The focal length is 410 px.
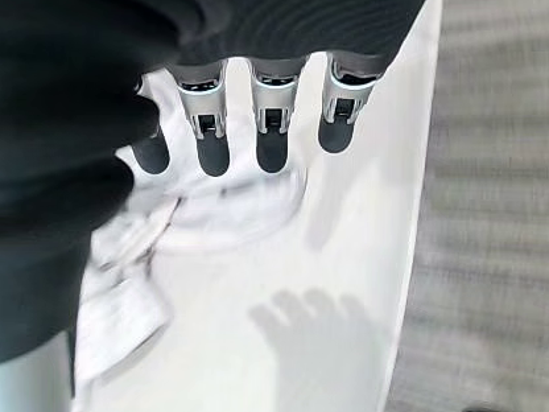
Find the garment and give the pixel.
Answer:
(128, 289)

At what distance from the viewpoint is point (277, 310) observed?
331 millimetres

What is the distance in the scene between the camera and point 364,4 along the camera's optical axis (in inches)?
3.27

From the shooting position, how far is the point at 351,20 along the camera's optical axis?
0.287ft

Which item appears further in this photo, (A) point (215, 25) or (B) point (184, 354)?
(B) point (184, 354)

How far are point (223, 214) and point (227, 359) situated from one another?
11.9cm

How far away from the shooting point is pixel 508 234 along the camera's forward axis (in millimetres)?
650

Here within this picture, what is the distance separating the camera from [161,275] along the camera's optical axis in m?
0.373

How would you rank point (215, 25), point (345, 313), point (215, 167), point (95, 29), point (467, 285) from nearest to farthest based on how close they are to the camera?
point (95, 29)
point (215, 25)
point (215, 167)
point (345, 313)
point (467, 285)

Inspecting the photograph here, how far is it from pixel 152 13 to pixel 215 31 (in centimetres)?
1.9

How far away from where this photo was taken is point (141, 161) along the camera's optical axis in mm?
183

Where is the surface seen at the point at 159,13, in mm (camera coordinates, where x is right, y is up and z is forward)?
(-17, 28, 60)

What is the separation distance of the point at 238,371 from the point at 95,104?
0.998 feet

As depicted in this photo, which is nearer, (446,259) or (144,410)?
(144,410)

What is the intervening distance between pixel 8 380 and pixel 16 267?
0.072 feet

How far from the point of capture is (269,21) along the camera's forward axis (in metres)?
0.082

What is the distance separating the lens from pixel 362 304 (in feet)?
1.038

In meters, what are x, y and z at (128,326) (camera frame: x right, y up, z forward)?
(-0.130, -0.108, 0.370)
